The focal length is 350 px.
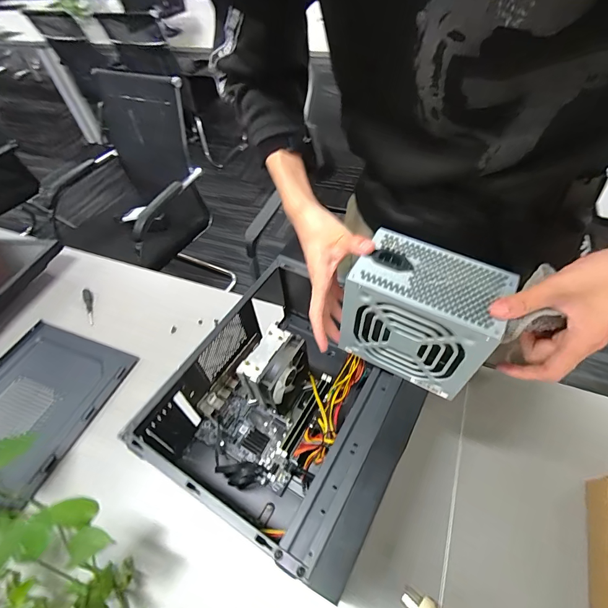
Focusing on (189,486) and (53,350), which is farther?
(53,350)

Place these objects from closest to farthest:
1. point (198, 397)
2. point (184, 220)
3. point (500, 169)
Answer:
point (500, 169)
point (198, 397)
point (184, 220)

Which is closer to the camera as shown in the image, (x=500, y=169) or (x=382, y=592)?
(x=500, y=169)

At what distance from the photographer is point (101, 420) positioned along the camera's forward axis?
2.028 feet

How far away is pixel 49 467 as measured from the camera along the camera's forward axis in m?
0.562

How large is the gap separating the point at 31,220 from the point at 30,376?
6.475 ft

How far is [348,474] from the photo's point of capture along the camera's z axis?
372 millimetres

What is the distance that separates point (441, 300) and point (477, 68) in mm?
185

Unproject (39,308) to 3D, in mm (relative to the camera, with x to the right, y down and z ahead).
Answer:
(-600, 9, 787)

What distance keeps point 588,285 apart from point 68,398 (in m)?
0.791

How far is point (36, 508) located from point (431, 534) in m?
0.586

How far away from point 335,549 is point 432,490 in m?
0.237

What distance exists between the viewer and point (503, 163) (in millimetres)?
310

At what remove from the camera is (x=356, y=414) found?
417mm

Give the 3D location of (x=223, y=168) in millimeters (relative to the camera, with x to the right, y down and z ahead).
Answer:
(-622, -1045, 2664)

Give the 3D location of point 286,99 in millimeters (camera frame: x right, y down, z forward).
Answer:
(-21, -246, 418)

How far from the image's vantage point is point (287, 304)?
2.244 feet

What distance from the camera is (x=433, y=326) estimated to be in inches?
13.31

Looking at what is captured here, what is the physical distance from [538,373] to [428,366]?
103 millimetres

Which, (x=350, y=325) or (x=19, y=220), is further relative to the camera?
(x=19, y=220)

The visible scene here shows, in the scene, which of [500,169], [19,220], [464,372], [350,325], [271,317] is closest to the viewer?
[500,169]

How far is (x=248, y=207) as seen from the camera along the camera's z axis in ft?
7.876

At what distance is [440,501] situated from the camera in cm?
49.5
